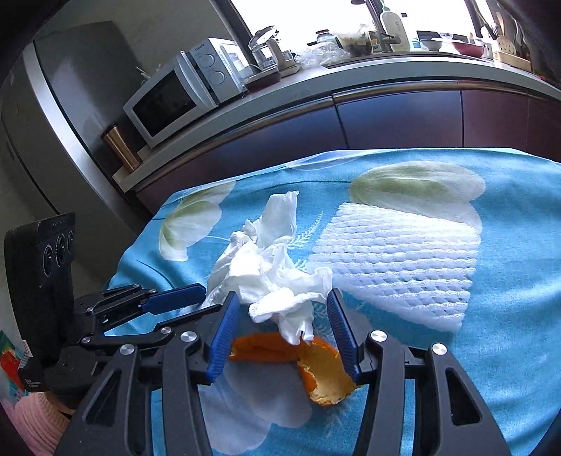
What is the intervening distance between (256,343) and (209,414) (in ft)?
0.23

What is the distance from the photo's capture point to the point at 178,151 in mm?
513

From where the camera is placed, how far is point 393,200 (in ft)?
0.54

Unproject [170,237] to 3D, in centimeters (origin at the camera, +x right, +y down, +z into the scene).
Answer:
(-16.8, -0.8, 29.5)

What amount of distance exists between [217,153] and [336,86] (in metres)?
0.34

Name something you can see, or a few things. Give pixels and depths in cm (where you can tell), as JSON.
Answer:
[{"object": "counter", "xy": [351, 70], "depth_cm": 32.7}, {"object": "peel", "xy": [298, 354], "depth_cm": 11.4}, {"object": "foam net", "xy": [396, 260]}, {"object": "microwave", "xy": [182, 91], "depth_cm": 52.1}]

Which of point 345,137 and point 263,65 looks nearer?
point 345,137

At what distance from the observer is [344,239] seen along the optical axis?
14.5cm

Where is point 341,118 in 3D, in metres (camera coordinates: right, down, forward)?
(0.135, -0.280, 0.414)

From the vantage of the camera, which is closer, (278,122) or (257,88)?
(278,122)

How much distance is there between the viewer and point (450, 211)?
13.4 centimetres

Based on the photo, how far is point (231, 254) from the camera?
0.16m

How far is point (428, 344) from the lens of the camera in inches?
3.65

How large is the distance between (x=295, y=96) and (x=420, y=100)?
0.956 ft

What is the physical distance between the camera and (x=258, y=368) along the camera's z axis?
4.98 inches

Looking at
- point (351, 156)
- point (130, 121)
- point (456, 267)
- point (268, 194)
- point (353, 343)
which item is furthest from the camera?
point (130, 121)

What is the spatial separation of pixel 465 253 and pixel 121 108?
111.6cm

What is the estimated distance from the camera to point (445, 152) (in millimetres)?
158
